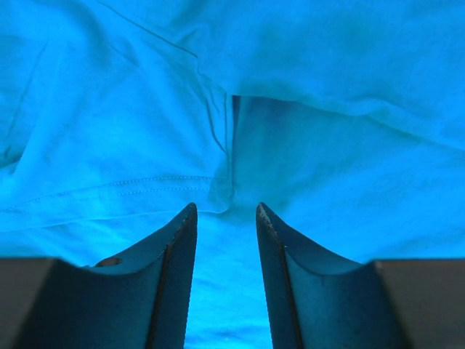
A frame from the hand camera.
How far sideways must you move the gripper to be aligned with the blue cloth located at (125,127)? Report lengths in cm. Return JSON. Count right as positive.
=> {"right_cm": -6}
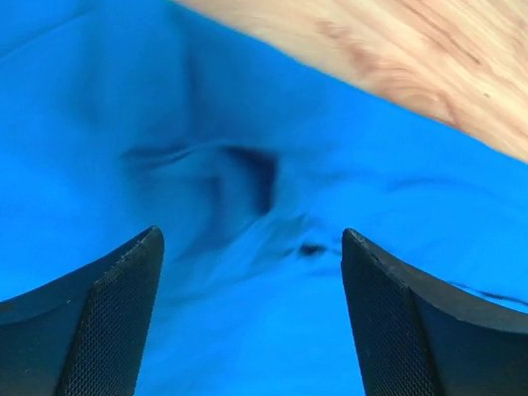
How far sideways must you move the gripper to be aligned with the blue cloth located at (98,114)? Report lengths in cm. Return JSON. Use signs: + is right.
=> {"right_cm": -7}
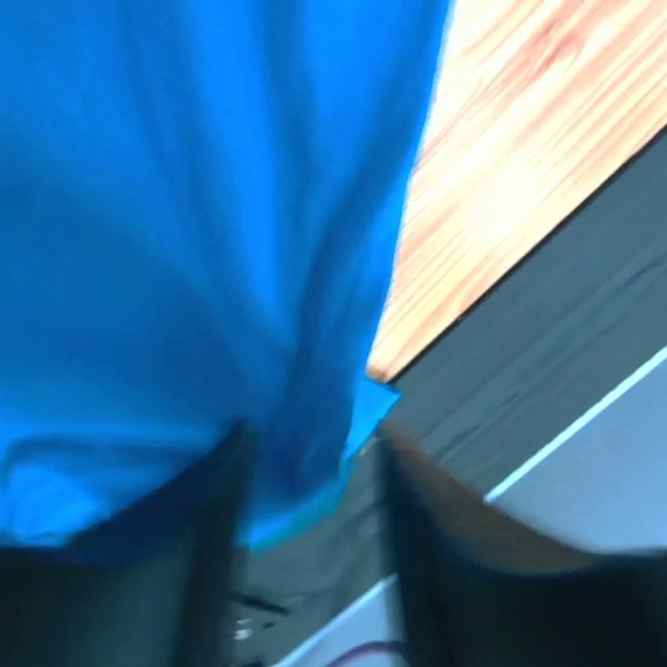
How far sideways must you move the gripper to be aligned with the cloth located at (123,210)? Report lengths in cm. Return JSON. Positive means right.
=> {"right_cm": -5}
